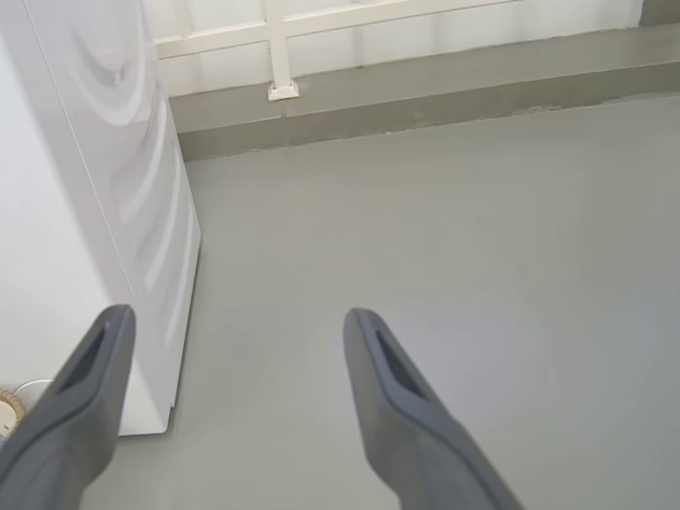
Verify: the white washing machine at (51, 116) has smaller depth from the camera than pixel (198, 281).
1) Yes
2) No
1) Yes
